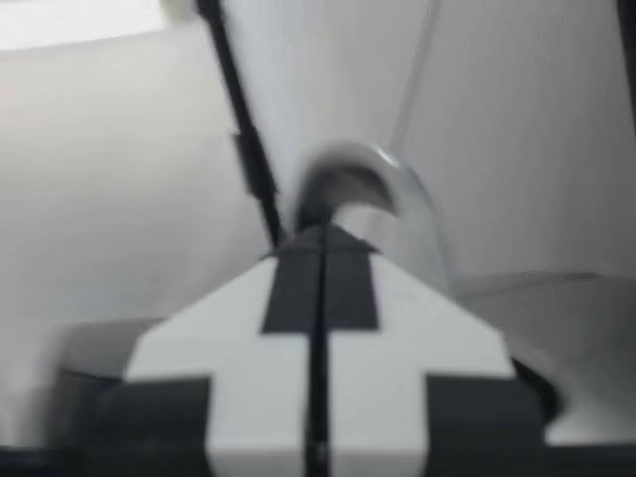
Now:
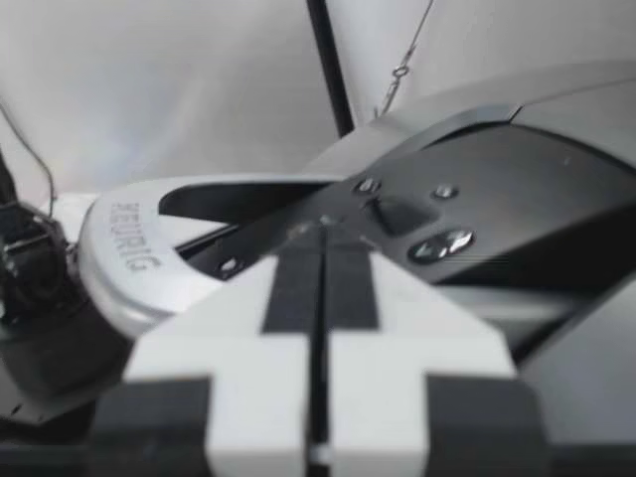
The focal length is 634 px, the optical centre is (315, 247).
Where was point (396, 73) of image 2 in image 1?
hidden
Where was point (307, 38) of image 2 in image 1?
hidden
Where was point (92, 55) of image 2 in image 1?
[62, 287]
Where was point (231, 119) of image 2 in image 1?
hidden
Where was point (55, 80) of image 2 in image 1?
[23, 312]
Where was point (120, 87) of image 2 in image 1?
[86, 318]
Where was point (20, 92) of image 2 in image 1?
out of view
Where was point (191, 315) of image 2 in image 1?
on the gripper
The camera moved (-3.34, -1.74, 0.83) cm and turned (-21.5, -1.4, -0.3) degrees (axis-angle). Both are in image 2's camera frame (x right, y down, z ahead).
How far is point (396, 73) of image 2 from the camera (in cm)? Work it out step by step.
Same point in image 1: hidden, so can't triangulate
Estimated depth ≈ 64.8 cm
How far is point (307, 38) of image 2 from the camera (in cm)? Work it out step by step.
Same point in image 1: hidden, so can't triangulate
Estimated depth ≈ 75.0 cm
